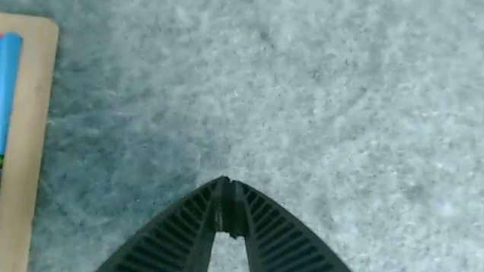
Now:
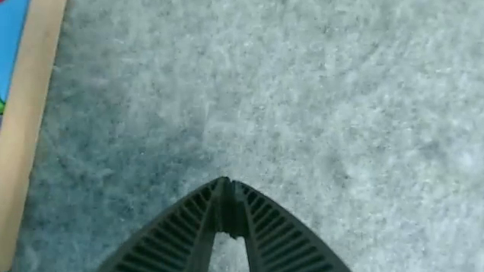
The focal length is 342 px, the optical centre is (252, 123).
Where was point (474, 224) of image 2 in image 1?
[453, 262]
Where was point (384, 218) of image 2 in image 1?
[369, 258]
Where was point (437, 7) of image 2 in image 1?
[426, 49]
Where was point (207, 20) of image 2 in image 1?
[197, 66]
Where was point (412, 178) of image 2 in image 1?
[395, 220]
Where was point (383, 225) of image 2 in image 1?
[367, 264]
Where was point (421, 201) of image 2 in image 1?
[404, 242]
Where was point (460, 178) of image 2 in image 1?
[442, 219]
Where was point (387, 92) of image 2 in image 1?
[374, 136]
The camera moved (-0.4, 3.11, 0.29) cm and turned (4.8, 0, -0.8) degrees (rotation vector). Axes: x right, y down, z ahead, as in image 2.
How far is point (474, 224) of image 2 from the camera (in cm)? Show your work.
In image 1: (453, 262)
Lens distortion: small
Without the rotation = (453, 262) rotated by (-4.8, 0, 0.8) degrees = (459, 300)
Parallax in y = 300 − 224 = 76 px
Pixels from centre = 300 − 123 = 177 px
Depth = (focal length × move down − pixels from centre × move ahead) ÷ parallax = (342 × 3.11 − 177 × 0.29) ÷ 76 = (1063.62 − 51.33) ÷ 76 = 1012.29 ÷ 76 = 13.3 cm
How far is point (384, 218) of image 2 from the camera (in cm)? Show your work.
In image 1: (369, 258)
Lens distortion: small
Without the rotation = (369, 258) rotated by (-4.8, 0, 0.8) degrees = (371, 294)
Parallax in y = 294 − 218 = 76 px
Pixels from centre = 294 − 123 = 171 px
Depth = (focal length × move down − pixels from centre × move ahead) ÷ parallax = (342 × 3.11 − 171 × 0.29) ÷ 76 = (1063.62 − 49.59) ÷ 76 = 1014.03 ÷ 76 = 13.3 cm
